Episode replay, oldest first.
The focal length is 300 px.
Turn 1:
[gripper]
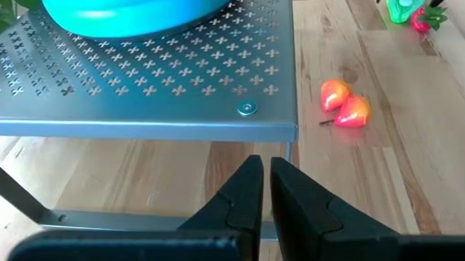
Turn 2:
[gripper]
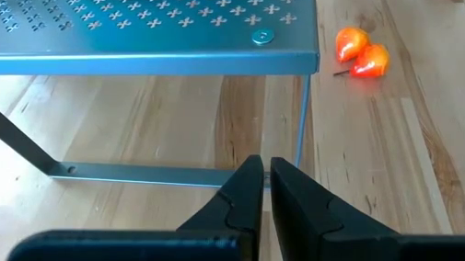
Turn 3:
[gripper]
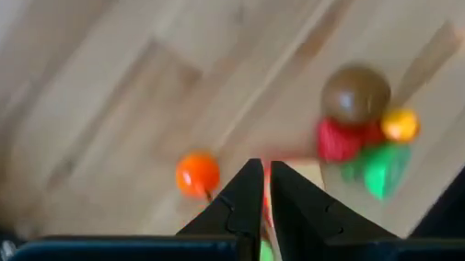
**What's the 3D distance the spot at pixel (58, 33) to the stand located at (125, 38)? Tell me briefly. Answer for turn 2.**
About 3.9 centimetres.

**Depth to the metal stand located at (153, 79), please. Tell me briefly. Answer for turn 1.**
Estimated at 16.3 centimetres.

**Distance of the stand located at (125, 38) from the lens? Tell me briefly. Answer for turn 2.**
Somewhere near 13.7 centimetres.

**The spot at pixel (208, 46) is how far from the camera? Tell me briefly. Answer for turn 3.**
21.0 centimetres.

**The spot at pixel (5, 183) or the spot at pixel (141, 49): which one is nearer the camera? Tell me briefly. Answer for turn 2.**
Closer: the spot at pixel (141, 49)

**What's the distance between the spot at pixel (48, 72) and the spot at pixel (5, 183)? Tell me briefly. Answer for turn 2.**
About 18.0 centimetres, straight-line.

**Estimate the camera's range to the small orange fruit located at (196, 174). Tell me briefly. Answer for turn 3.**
I'd say 21.2 centimetres.

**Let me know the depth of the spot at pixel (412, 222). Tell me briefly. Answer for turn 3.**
About 31.1 centimetres from the camera.

